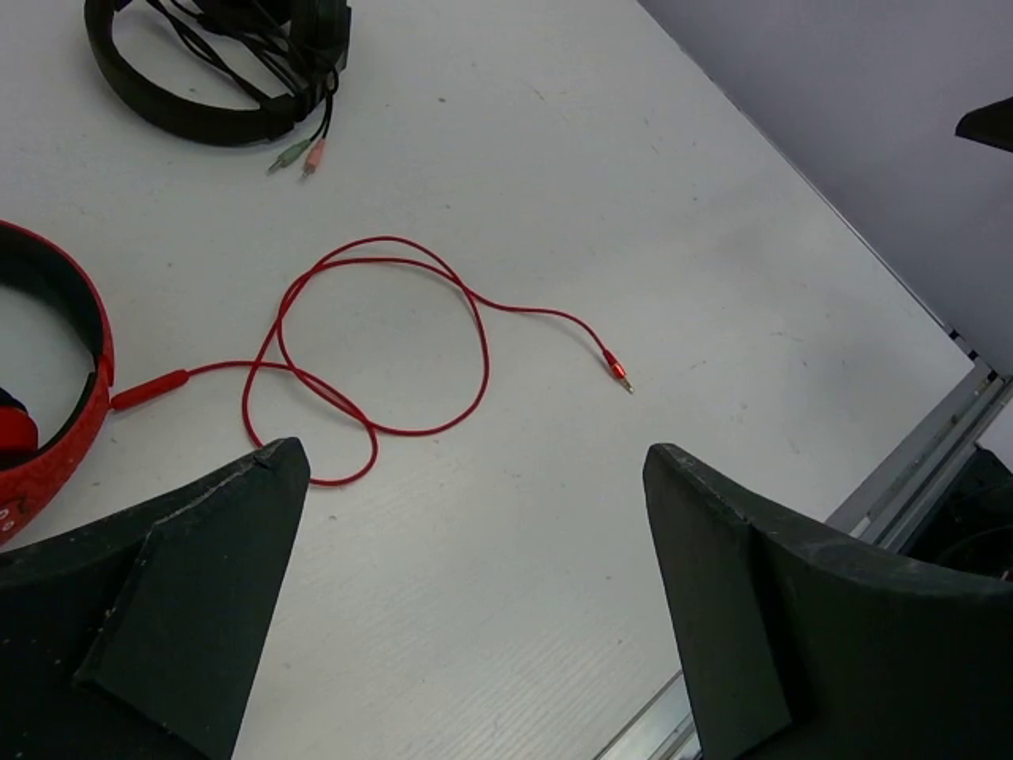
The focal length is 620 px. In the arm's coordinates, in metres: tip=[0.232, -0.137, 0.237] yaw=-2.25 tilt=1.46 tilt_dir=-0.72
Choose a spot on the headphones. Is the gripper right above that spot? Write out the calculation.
Headphones: at (37, 268)
Spot straight below the gripper: (341, 631)
Error right in the image ≈ -0.194 m
Error up in the image ≈ 0.171 m
Image right, in the arm's axes = (cos(yaw), sin(yaw)) = (cos(-2.25), sin(-2.25)) = (-0.628, -0.778)
Image up, in the arm's axes = (-sin(yaw), cos(yaw)) = (0.778, -0.628)
Move = error right × image right + error up × image up = -0.194 × (-0.628, -0.778) + 0.171 × (0.778, -0.628) = (0.255, 0.044) m
Target = tip + move = (0.232, -0.137) + (0.255, 0.044) = (0.487, -0.093) m
Length of the move = √(0.255² + 0.044²) = 0.259 m
Lined up (within 0.02 m)? 0.259 ≥ 0.02, so no
